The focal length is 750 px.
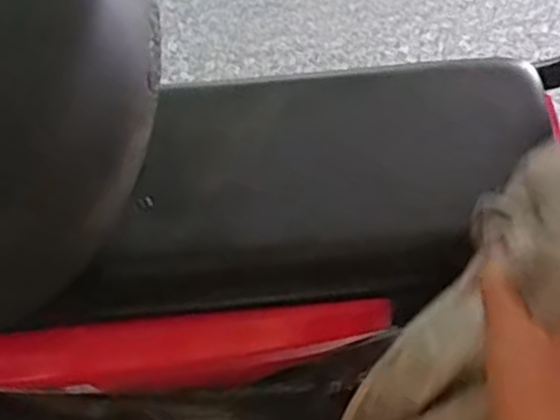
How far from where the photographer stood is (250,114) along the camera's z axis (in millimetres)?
468

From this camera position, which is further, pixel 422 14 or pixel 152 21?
pixel 422 14

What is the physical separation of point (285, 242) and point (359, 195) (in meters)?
0.06

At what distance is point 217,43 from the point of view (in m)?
1.19

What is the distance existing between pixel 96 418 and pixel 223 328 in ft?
0.82

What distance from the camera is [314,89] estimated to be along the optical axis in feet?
1.54

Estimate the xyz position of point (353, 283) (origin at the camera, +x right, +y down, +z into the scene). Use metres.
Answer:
(0.048, 0.048, 0.488)

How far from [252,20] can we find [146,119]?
3.062ft

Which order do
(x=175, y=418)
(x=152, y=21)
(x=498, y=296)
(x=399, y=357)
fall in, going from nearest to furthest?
(x=152, y=21)
(x=498, y=296)
(x=399, y=357)
(x=175, y=418)

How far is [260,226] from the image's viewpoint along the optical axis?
455mm

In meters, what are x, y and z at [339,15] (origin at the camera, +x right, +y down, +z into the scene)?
(0.097, -0.313, 1.218)

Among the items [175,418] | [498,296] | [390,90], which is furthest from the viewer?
[175,418]

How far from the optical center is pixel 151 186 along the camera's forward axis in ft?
1.52

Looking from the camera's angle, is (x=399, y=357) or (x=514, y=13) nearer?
(x=399, y=357)

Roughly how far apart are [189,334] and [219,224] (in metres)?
0.09

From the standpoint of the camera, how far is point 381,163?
477mm

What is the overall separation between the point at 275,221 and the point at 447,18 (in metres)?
0.88

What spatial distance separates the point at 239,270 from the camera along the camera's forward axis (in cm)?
45.4

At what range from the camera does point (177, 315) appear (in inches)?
18.88

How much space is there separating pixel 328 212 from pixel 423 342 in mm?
104

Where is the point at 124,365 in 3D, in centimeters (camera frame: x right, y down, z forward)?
(-10.6, 10.6, 51.1)

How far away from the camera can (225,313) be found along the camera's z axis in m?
0.49
